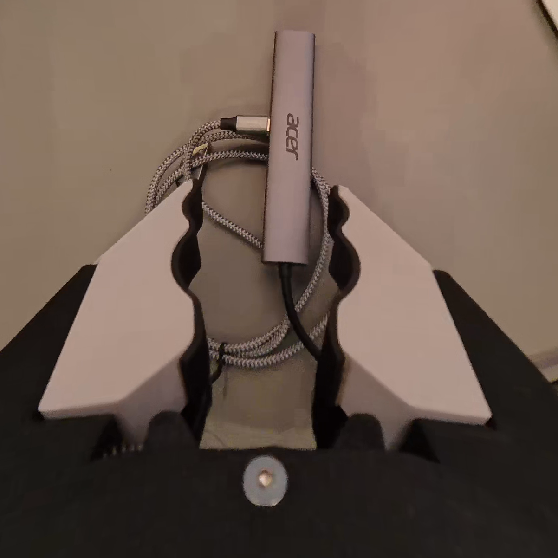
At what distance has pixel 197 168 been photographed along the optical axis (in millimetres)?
192

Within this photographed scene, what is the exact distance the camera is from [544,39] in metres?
0.16

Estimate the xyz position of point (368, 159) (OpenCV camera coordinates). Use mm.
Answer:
(43, -60, 179)

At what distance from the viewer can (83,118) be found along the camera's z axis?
21.1 centimetres

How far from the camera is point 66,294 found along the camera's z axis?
8.3 centimetres

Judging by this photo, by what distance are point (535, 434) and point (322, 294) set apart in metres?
0.12

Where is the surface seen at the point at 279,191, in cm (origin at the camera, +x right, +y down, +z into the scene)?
(-0.1, -4.1, 16.6)

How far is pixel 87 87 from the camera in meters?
0.21

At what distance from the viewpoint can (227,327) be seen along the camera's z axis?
193 mm

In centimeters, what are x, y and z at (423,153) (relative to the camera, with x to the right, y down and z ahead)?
(6.8, -6.1, 17.4)

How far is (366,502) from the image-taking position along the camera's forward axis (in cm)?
5.3

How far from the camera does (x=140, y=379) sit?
0.07 m

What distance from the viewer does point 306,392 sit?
185 millimetres
